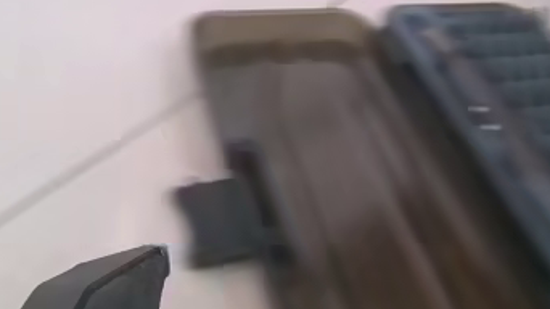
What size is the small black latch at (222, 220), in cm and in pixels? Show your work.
True span ≈ 2.2 cm
Edges: (189, 230), (255, 212)
Span in the image = √((255 − 189)² + (230 − 212)²) = 68 px
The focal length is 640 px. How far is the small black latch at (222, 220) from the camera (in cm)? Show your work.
Distance from the camera = focal length × true span / span in the image = 640 × 2.2 / 68 = 20.7 cm
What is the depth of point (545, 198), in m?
0.212
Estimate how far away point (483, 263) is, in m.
0.209
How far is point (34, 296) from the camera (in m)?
0.076
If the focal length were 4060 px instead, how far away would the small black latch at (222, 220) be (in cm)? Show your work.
Distance from the camera = focal length × true span / span in the image = 4060 × 2.2 / 68 = 131.4 cm
